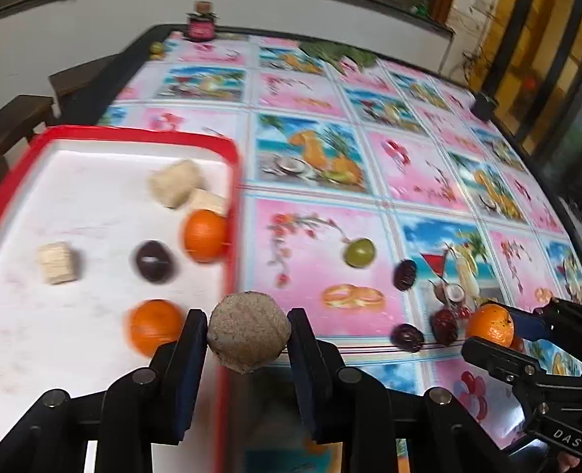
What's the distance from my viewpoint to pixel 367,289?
Roughly 24 centimetres from the viewpoint.
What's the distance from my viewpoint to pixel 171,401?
Roughly 7 centimetres from the viewpoint.
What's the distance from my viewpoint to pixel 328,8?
Roughly 110 centimetres from the viewpoint.
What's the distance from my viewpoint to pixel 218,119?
Roughly 35 centimetres from the viewpoint.
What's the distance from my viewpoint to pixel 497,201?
Roughly 39 centimetres from the viewpoint.
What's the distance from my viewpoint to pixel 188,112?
Roughly 35 centimetres from the viewpoint.
